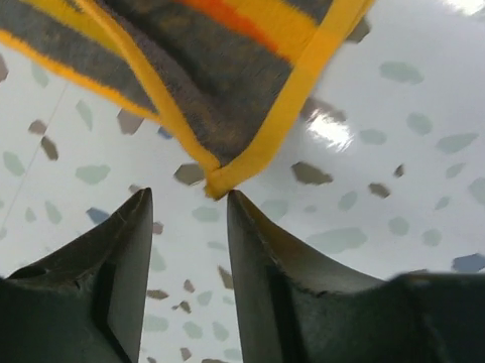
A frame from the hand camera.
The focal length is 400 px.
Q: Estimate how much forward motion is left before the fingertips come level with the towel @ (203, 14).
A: 0.055 metres more.
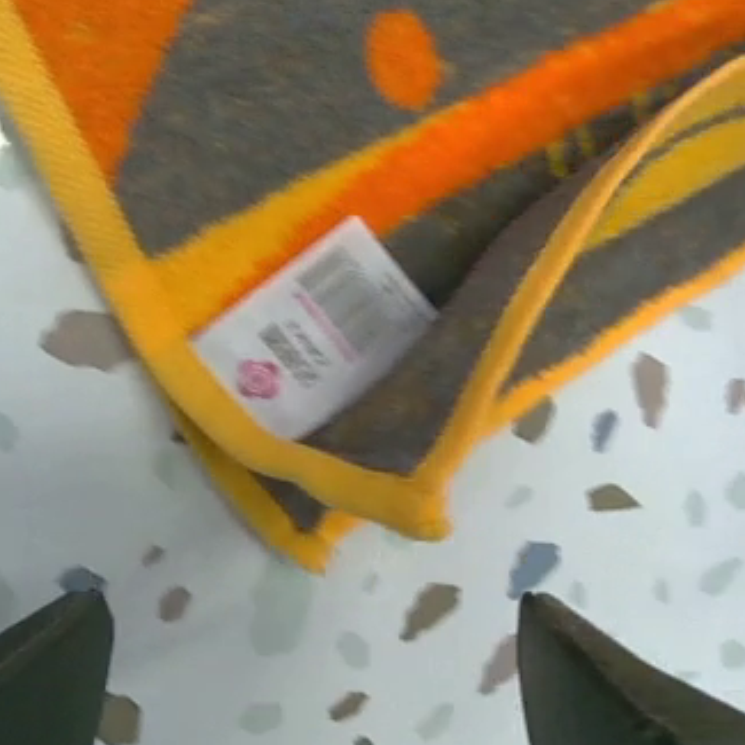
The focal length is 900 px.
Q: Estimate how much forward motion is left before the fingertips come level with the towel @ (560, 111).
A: 0.122 metres more.
